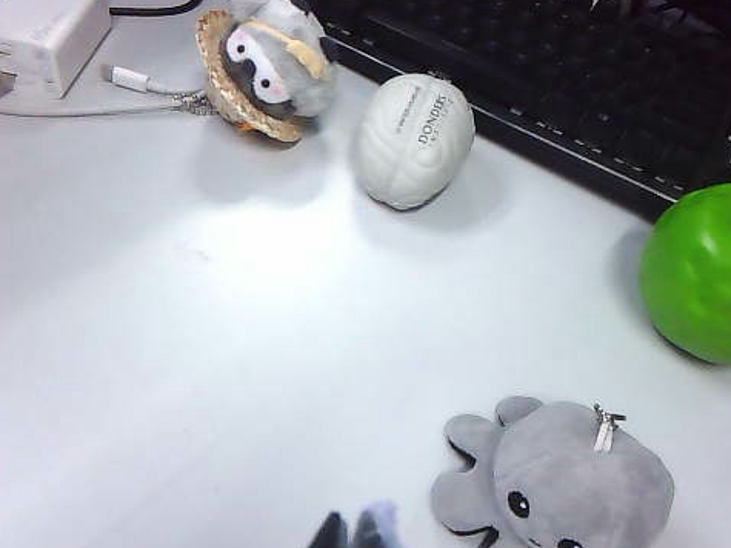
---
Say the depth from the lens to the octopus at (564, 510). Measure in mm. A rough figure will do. 224
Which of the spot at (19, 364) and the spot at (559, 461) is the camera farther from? spot at (19, 364)
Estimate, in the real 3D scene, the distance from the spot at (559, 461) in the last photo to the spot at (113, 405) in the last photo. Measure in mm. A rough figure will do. 168
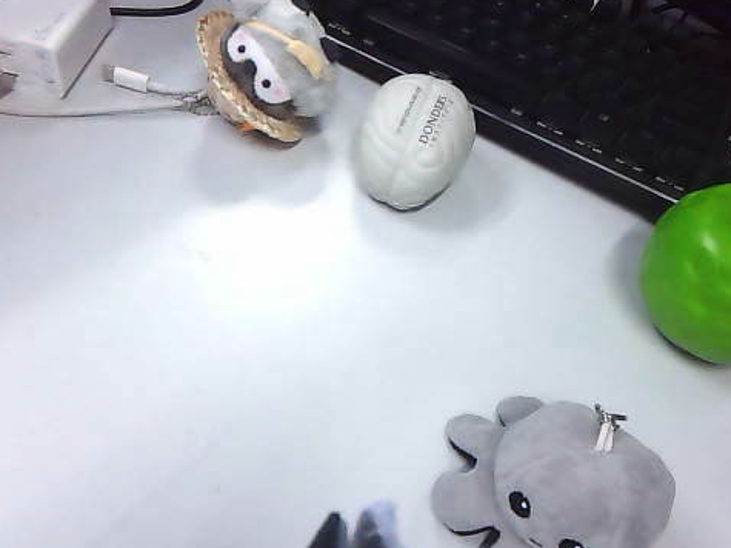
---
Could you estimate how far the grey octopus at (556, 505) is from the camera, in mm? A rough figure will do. 225
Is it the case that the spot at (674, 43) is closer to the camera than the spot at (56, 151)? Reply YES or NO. NO
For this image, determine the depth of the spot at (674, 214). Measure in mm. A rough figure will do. 312
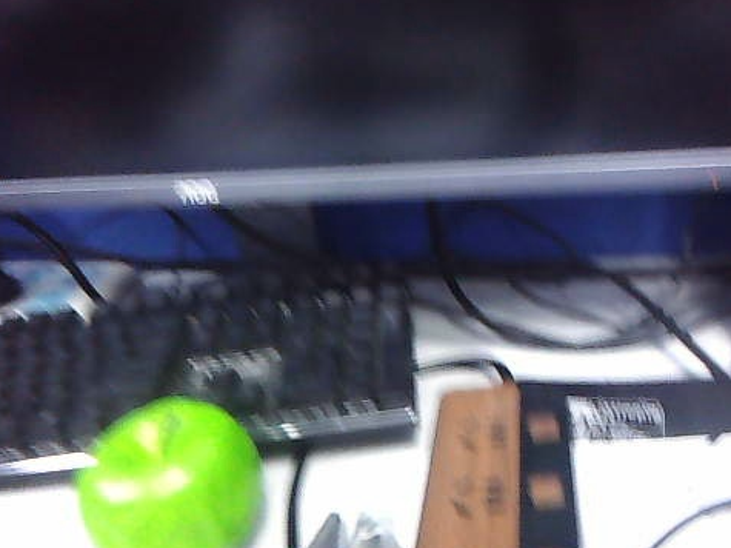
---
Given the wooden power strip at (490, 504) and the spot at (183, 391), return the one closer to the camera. wooden power strip at (490, 504)
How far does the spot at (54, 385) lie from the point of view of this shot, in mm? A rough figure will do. 433
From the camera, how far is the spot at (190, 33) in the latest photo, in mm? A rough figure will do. 379
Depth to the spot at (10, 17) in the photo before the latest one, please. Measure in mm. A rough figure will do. 361
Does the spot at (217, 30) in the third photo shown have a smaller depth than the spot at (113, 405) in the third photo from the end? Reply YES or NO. NO
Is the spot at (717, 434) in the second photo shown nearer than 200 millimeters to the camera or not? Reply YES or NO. NO
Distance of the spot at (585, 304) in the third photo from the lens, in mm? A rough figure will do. 496
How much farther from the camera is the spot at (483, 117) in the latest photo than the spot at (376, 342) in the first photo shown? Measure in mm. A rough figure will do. 55
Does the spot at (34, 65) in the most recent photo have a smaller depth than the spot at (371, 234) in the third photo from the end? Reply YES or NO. NO
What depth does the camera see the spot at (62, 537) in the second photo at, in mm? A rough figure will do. 247
